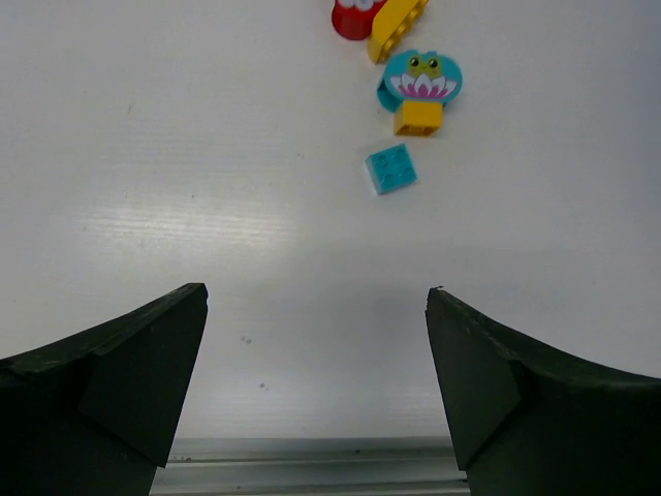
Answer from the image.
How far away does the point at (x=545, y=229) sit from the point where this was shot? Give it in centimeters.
35.9
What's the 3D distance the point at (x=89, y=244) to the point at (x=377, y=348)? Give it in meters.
0.253
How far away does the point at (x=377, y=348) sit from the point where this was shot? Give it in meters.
0.346
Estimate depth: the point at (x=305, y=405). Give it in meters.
0.341
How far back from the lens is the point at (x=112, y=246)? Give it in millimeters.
328
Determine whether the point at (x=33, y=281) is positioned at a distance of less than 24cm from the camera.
No
